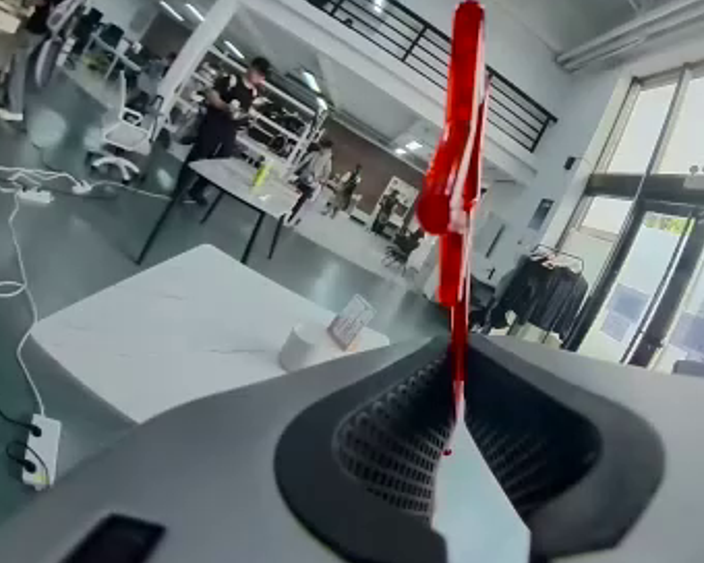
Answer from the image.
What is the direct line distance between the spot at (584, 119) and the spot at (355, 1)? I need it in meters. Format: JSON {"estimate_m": 4.01}
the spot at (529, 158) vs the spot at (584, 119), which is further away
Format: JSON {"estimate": "spot at (529, 158)"}
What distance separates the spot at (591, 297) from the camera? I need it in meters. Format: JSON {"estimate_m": 2.66}
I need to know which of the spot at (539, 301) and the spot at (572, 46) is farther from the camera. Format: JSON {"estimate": "spot at (572, 46)"}
